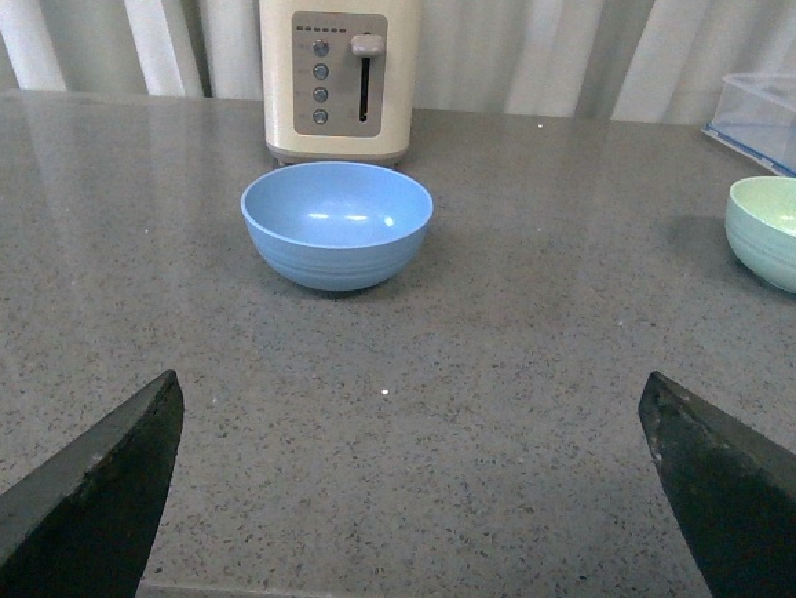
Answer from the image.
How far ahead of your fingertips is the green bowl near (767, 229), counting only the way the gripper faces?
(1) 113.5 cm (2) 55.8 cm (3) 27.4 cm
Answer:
(3)
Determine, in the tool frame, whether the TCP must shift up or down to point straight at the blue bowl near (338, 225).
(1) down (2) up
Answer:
(1)
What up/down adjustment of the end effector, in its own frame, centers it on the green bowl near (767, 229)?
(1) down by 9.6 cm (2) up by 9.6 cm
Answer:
(1)
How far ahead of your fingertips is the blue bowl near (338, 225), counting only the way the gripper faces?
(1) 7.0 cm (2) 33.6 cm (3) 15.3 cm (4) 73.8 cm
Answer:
(2)
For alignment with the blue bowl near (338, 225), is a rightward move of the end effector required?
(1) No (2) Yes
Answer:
(1)
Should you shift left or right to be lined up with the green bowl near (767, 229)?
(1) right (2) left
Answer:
(1)
